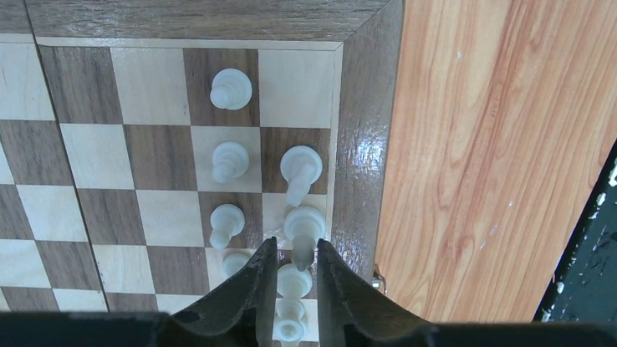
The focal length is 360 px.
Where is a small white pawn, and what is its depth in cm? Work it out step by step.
Pixel: (226, 216)
Opposite edges: (227, 204), (227, 244)
Size in the image = 244 − 204 = 40 px
Real size ≈ 1.9 cm
Depth = focal length × real size / size in the image = 360 × 1.9 / 40 = 17.1 cm
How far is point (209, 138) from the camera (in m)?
0.156
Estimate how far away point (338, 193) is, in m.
0.166
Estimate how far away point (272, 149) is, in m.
0.158
